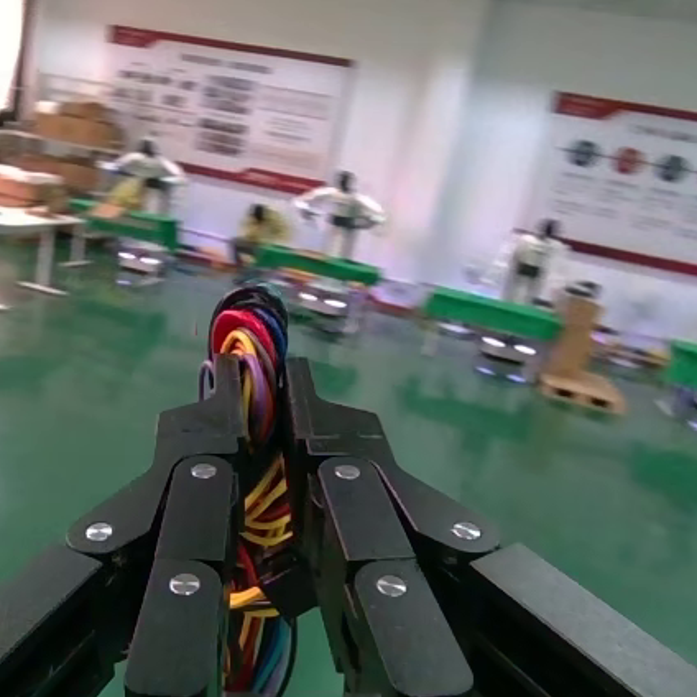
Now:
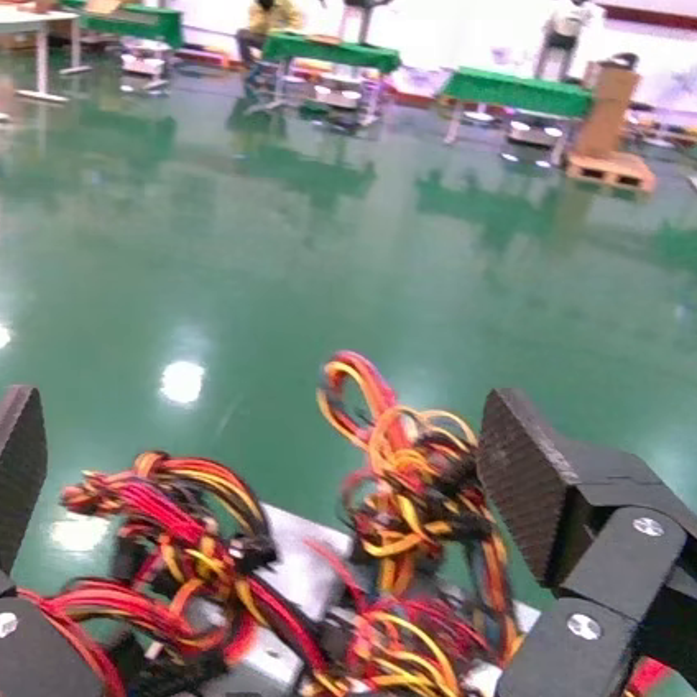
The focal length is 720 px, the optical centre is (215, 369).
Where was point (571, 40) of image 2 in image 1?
[536, 269]
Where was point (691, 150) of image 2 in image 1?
[655, 373]
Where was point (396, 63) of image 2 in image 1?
[378, 279]
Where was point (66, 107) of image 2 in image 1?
[63, 299]
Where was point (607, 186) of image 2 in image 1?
[578, 406]
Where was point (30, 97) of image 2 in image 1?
[29, 289]
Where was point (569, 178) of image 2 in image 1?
[542, 395]
